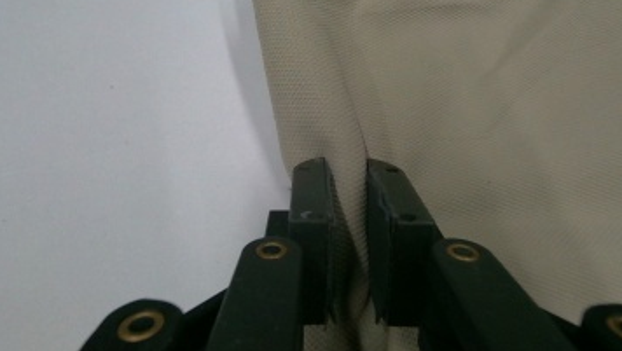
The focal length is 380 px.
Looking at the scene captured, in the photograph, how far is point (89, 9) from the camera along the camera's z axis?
134 millimetres

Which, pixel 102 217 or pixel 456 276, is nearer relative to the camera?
pixel 456 276

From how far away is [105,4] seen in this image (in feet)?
0.445

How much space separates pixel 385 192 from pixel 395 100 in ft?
0.147

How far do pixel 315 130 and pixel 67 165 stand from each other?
0.250 feet

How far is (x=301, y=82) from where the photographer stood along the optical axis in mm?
102

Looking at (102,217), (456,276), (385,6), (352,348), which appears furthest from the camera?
(385,6)

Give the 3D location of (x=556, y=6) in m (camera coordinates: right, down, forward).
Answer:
(0.088, -0.061, 0.134)

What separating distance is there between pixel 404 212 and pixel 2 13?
0.499 ft

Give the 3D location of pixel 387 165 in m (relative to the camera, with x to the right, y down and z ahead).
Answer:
(0.019, -0.003, 0.096)

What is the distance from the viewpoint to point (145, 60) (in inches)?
5.09

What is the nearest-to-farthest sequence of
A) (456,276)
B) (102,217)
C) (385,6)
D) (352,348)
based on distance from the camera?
1. (456,276)
2. (352,348)
3. (102,217)
4. (385,6)

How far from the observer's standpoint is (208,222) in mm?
112

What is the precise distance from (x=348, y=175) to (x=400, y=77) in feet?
0.141

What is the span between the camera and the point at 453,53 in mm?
127

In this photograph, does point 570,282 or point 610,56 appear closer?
point 570,282

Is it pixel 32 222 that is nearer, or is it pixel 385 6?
pixel 32 222

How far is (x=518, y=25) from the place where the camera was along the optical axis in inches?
5.18

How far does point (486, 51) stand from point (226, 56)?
3.55 inches

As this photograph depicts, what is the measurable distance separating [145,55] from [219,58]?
0.025 metres

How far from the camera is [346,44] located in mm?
123

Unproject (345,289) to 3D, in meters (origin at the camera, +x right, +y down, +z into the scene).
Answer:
(0.008, 0.026, 0.090)

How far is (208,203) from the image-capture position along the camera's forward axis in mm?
114
